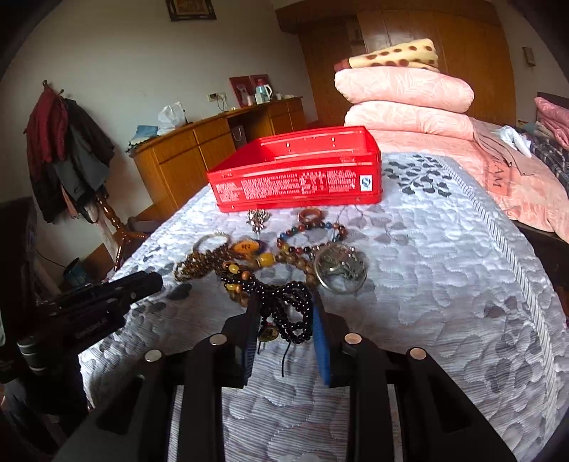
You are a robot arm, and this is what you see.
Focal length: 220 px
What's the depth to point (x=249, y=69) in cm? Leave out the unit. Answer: 225
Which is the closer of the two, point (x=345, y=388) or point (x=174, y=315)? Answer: point (x=345, y=388)
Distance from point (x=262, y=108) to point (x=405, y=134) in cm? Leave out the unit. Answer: 183
